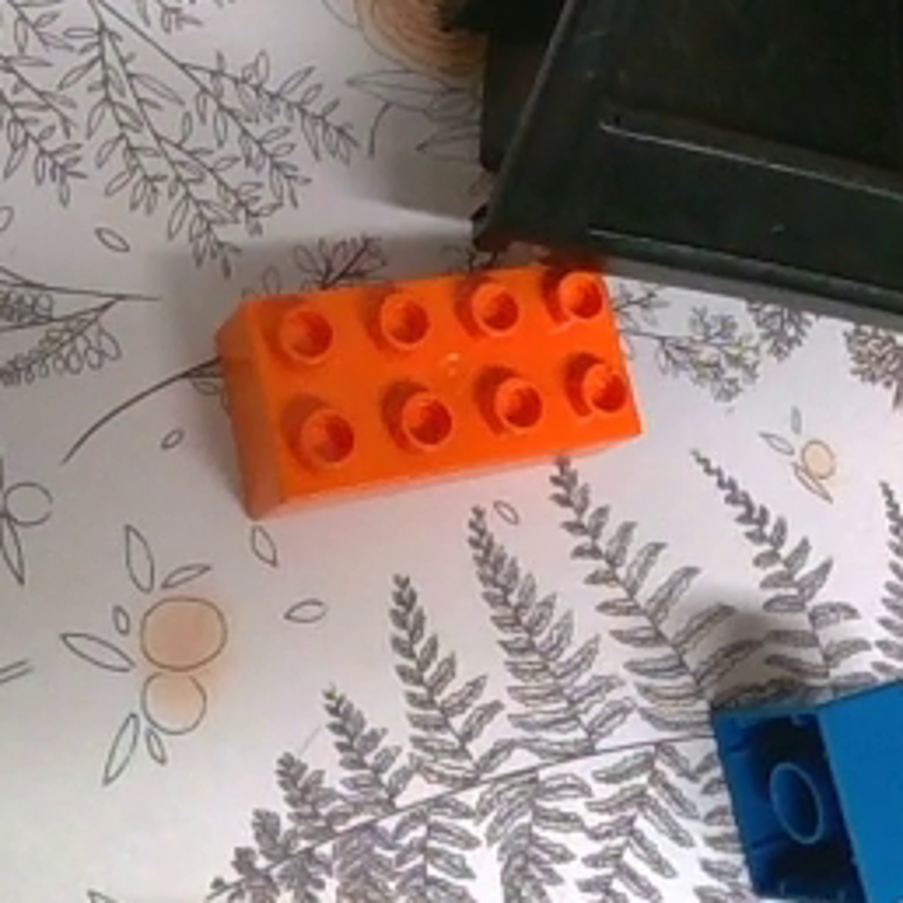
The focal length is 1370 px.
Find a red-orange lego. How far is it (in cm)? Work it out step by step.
Location: (432, 379)
Endpoints: (230, 412), (622, 336)
Size in pixels = sqrt((622 - 230)**2 + (412 - 336)**2) = 399 px
Physical size ~ 6.6 cm
Distance = focal length * physical size / size in pixels = 1370 * 6.6 / 399 = 22.7 cm
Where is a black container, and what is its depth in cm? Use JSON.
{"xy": [775, 180], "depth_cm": 22.7}
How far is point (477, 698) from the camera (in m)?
0.223
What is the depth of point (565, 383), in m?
0.225
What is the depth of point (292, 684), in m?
0.211
